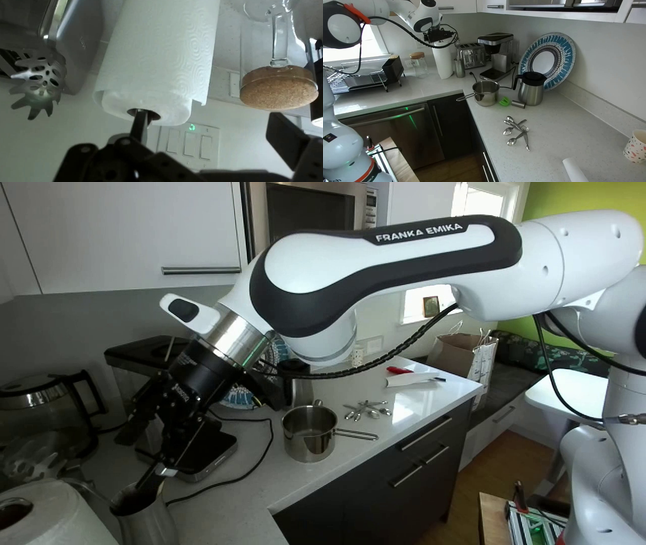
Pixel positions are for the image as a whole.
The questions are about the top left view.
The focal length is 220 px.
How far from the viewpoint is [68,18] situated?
349 millimetres

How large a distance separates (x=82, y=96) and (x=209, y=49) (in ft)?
1.352

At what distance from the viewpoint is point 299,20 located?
1.280 feet

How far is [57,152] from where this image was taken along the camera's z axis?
21.45 inches

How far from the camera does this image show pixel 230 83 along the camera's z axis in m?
0.653

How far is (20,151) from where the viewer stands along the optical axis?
1.750 feet

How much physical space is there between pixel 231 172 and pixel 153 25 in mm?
192

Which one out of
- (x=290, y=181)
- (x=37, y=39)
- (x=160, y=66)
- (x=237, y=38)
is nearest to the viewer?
(x=290, y=181)

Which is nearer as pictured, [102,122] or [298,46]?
[298,46]

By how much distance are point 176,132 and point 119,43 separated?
1.268ft

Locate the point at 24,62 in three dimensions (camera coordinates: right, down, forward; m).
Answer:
(-0.162, -0.034, 0.267)

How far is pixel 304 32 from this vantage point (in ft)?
1.252

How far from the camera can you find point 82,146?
0.347 ft

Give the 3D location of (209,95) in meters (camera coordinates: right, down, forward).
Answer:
(0.135, 0.012, 0.633)

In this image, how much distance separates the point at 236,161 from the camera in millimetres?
613

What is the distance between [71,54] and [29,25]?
3.59 inches

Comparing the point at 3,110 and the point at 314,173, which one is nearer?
the point at 314,173

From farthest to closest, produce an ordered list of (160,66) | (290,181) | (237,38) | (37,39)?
(237,38) > (37,39) > (160,66) > (290,181)

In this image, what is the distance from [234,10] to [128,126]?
1.224 feet

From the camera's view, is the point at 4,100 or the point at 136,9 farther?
the point at 4,100

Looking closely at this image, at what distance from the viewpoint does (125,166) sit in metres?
0.113

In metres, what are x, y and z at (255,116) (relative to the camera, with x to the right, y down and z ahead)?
(0.277, 0.077, 0.657)

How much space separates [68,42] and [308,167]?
37.4 centimetres
